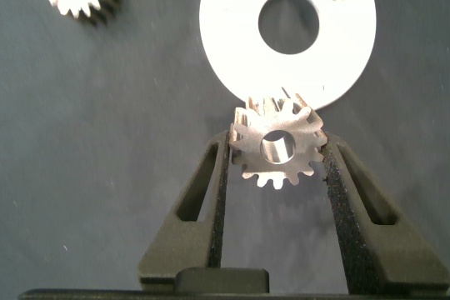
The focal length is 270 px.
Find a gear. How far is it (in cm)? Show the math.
Location: (262, 128)
Edge pixels: (232, 146), (326, 138)
Apparent span = sqrt((326 - 232)^2 + (146 - 138)^2) = 94 px
Physical span ≈ 3.8 cm
Distance from the camera = focal length * physical span / apparent span = 270 * 3.8 / 94 = 10.9 cm
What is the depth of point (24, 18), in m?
0.199
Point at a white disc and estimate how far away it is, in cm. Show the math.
Location: (317, 72)
Edge pixels: (207, 54), (370, 54)
Apparent span = 370 - 207 = 163 px
Physical span ≈ 12.8 cm
Distance from the camera = focal length * physical span / apparent span = 270 * 12.8 / 163 = 21.2 cm
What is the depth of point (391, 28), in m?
0.220
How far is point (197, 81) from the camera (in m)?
0.214
